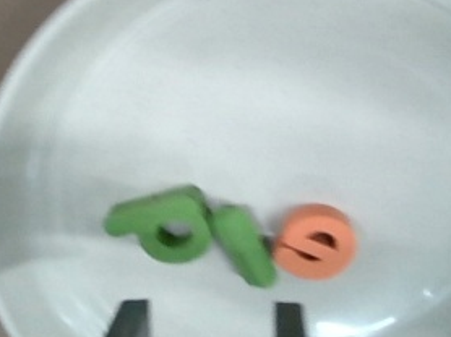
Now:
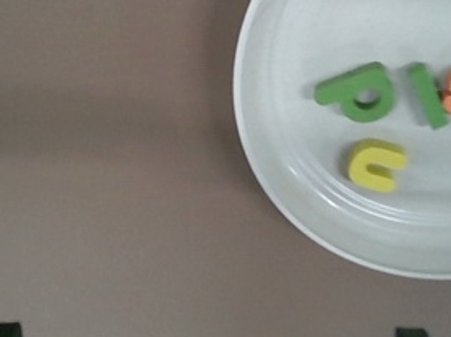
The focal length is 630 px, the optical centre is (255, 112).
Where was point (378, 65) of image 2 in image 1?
[194, 192]
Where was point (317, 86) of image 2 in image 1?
[109, 209]
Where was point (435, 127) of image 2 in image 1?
[263, 284]
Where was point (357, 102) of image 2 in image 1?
[164, 235]
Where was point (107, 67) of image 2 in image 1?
out of view
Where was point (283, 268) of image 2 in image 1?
out of view
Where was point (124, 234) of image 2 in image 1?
out of view
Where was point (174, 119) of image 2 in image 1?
out of view
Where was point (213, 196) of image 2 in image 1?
out of view
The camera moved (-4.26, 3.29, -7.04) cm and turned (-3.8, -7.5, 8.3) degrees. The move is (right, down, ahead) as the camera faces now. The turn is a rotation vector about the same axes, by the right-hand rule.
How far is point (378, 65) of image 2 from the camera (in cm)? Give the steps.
Match in image 1: (194, 192)
Lens distortion: small
Without the rotation = (194, 192) rotated by (3.8, 7.5, -8.3) degrees = (286, 152)
Disparity in x = 286 - 378 = -92 px
Pixels from centre = 286 - 255 = 31 px
Depth = (focal length * move right - pixels from centre * move ahead) / disparity = (630 * (-4.26) - 31 * (-7.04)) / (-92) = (-2683.8 - (-218.24)) / (-92) = -2465.56 / (-92) = 26.8 cm
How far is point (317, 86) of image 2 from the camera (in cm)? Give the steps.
Match in image 1: (109, 209)
Lens distortion: small
Without the rotation = (109, 209) rotated by (3.8, 7.5, -8.3) degrees = (206, 179)
Disparity in x = 206 - 317 = -111 px
Pixels from centre = 206 - 255 = -49 px
Depth = (focal length * move right - pixels from centre * move ahead) / disparity = (630 * (-4.26) - (-49) * (-7.04)) / (-111) = (-2683.8 - 344.96) / (-111) = -3028.76 / (-111) = 27.3 cm
